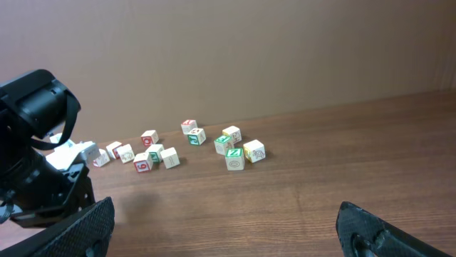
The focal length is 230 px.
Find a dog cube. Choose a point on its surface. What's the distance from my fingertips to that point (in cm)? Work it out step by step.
Where the fingertips would meet: at (225, 212), depth: about 9.5 cm
Dog cube: at (254, 147), depth: about 43.9 cm
Forward = object depth - fingertip depth = 43.9 - 9.5 = 34.4 cm
Right of the fingertips: about 5.4 cm
Down from the fingertips: about 0.2 cm
Total distance = sqrt(forward^2 + right^2 + down^2) = sqrt(34.4^2 + 5.4^2 + 0.2^2) = 34.8 cm
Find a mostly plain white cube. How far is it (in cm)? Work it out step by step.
Location: (169, 156)
Edge pixels: (167, 149), (173, 167)
Size in the image = sqrt((173 - 167)^2 + (167 - 149)^2) = 19 px
Actual size: about 3.9 cm
Depth = focal length * actual size / size in the image = 230 * 3.9 / 19 = 47.2 cm
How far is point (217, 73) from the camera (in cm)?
58.2
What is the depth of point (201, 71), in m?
0.582
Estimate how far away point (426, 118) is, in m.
0.466
